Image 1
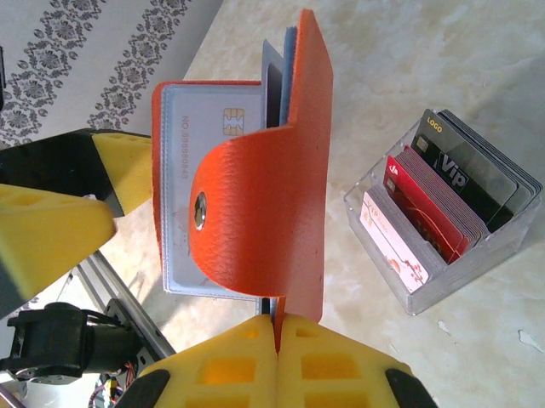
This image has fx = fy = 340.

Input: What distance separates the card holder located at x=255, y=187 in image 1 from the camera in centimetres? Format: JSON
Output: {"value_cm": 7.4}
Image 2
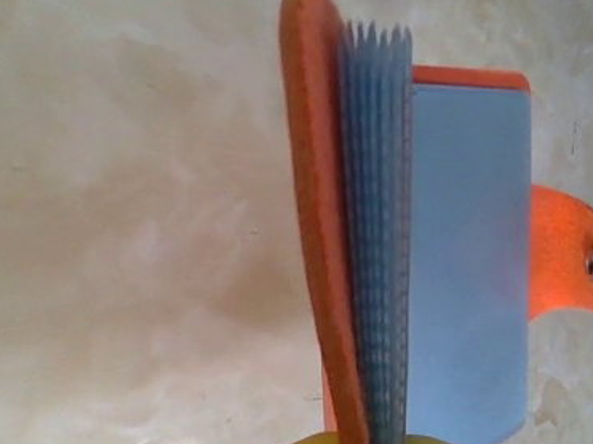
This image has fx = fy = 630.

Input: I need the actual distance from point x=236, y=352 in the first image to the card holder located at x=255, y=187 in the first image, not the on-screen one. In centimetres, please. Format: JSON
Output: {"value_cm": 3.6}
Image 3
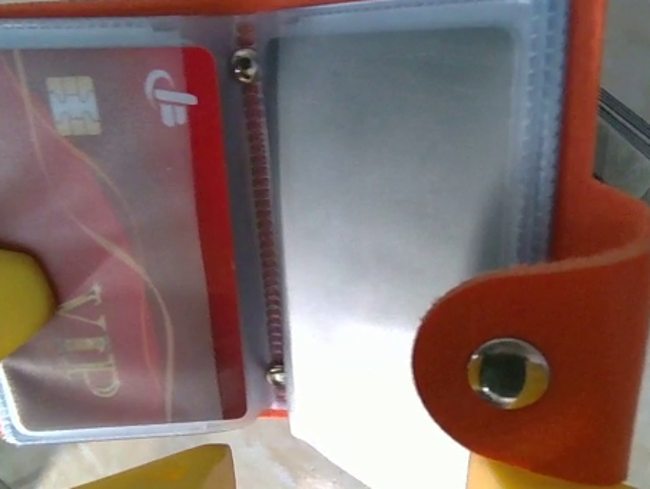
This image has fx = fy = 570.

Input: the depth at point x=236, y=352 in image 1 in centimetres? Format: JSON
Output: {"value_cm": 7.1}
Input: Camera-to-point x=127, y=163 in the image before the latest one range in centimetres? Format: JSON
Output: {"value_cm": 16.5}
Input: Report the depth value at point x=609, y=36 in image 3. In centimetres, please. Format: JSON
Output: {"value_cm": 25.8}
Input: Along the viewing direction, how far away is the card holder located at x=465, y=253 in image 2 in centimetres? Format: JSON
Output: {"value_cm": 14.9}
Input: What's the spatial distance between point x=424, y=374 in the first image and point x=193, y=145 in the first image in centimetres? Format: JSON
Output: {"value_cm": 24.2}
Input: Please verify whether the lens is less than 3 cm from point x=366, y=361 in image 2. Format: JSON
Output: {"value": false}
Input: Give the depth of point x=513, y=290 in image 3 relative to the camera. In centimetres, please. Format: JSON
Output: {"value_cm": 6.4}
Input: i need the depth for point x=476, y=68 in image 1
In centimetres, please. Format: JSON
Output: {"value_cm": 30.7}
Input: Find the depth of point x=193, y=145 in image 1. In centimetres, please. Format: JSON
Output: {"value_cm": 14.3}
